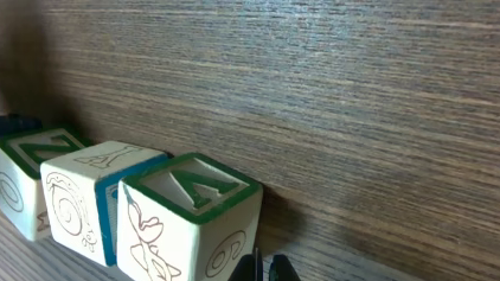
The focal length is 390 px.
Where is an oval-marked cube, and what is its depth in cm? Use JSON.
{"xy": [191, 202], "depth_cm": 9.9}
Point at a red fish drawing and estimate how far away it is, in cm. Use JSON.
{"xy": [148, 228], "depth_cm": 9.9}
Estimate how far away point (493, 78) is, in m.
0.076
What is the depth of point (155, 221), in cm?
9.7
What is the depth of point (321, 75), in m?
0.096
